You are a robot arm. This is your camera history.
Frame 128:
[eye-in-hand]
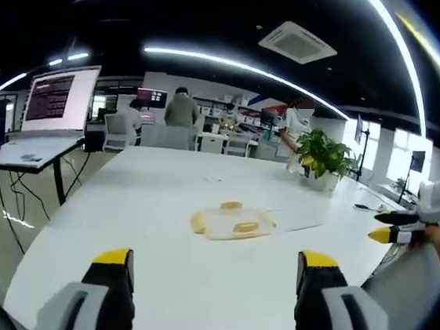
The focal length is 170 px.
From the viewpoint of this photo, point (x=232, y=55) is 11.5 ft away.
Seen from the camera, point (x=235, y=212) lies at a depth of 1.3 ft.
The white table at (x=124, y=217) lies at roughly 1.0 ft from the camera.
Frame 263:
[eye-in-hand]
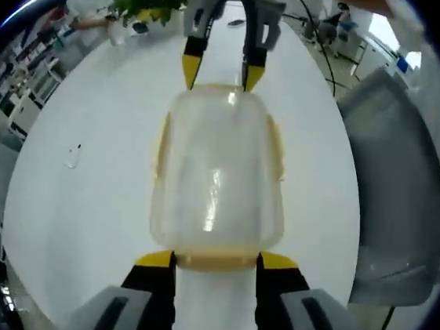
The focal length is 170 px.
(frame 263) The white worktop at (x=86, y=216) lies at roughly 0.7 ft from the camera.
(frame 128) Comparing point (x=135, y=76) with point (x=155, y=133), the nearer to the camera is point (x=155, y=133).
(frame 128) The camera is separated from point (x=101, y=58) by 11.0 ft.
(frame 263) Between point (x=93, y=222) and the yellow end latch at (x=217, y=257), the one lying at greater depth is point (x=93, y=222).
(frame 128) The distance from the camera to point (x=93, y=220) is 0.9 ft.
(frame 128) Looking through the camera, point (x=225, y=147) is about 11.1 ft away.
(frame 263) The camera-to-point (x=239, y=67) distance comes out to 1.2 ft.
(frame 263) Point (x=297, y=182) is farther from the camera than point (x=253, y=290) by 0.2 ft.
